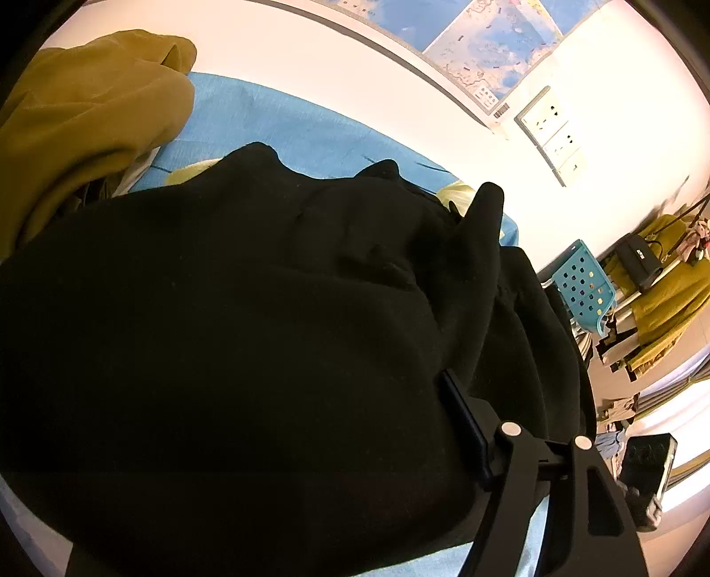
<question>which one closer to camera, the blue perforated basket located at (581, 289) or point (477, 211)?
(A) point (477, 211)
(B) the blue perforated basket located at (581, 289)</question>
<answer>(A) point (477, 211)</answer>
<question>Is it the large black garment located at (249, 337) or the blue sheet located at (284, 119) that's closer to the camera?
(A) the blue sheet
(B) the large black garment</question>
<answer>(B) the large black garment</answer>
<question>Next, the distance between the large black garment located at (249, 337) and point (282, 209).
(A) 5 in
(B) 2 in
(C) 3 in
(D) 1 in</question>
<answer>(C) 3 in</answer>
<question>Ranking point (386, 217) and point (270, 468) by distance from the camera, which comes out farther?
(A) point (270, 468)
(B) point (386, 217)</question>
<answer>(B) point (386, 217)</answer>
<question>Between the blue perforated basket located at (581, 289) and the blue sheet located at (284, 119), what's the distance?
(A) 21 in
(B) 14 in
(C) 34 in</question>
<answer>(C) 34 in</answer>
